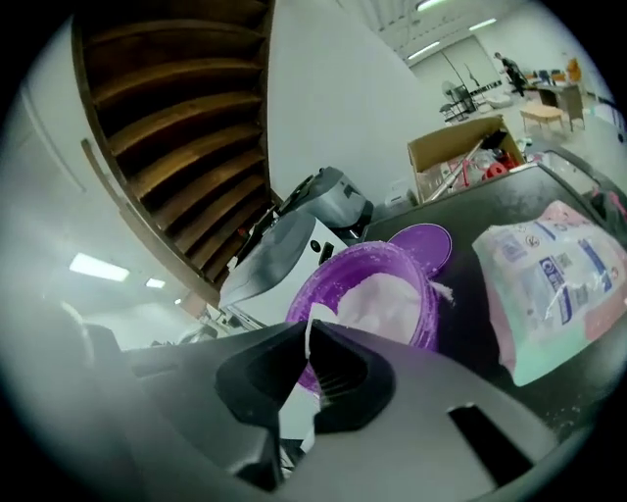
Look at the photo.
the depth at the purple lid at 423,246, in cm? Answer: It's 29 centimeters away.
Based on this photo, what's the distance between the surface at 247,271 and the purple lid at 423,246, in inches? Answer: Approximately 20 inches.
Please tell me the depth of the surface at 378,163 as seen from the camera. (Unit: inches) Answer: Roughly 45 inches from the viewpoint.
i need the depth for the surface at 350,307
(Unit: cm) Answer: About 22 centimeters from the camera.
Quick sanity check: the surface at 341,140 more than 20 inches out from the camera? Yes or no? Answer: yes
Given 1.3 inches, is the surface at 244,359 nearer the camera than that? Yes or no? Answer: no
